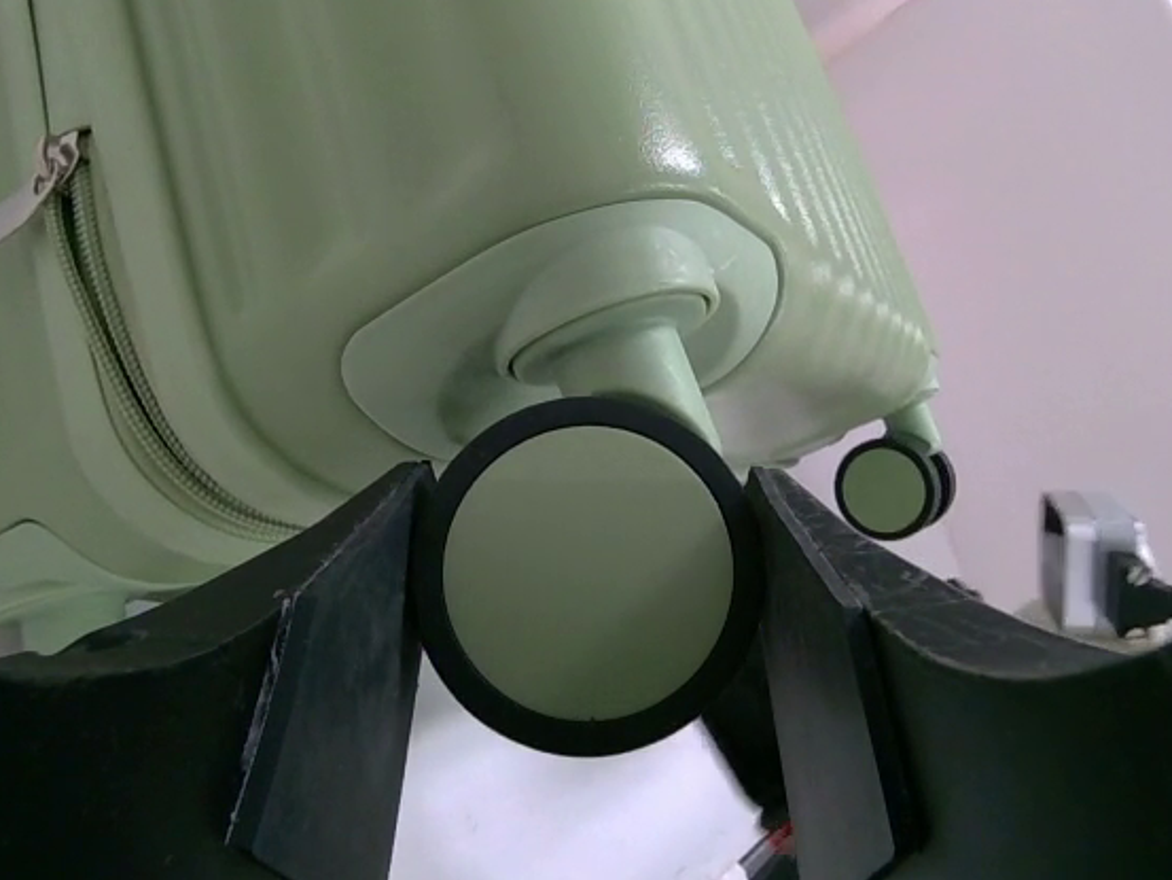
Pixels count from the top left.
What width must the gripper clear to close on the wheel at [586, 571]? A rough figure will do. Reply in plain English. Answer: 5 cm or so.
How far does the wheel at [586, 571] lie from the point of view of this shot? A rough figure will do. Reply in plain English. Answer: The wheel at [586, 571] sits about 12 cm away.
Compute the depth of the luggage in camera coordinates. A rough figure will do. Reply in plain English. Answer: The luggage sits about 15 cm away.
